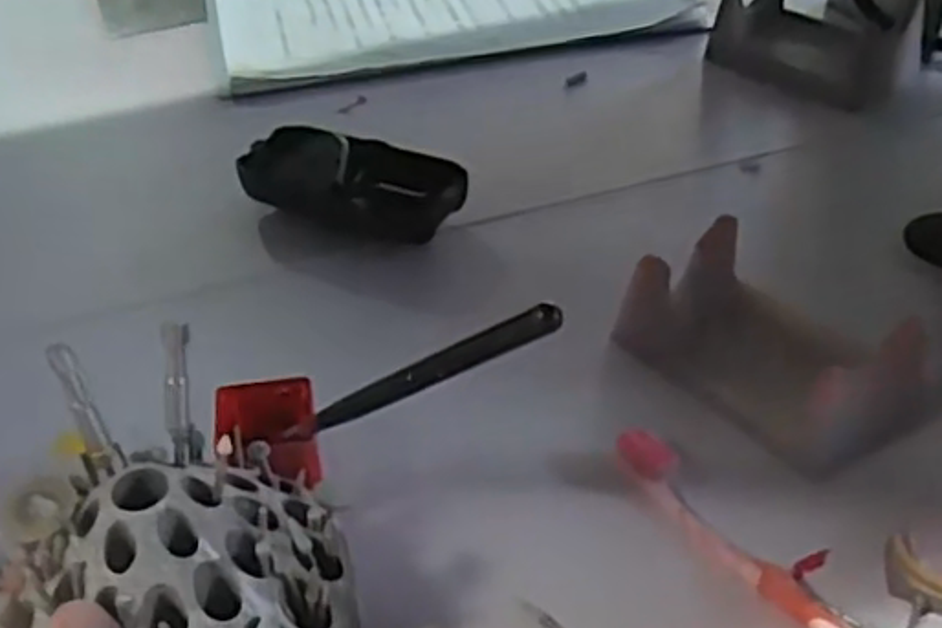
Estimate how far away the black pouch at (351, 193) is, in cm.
52.3
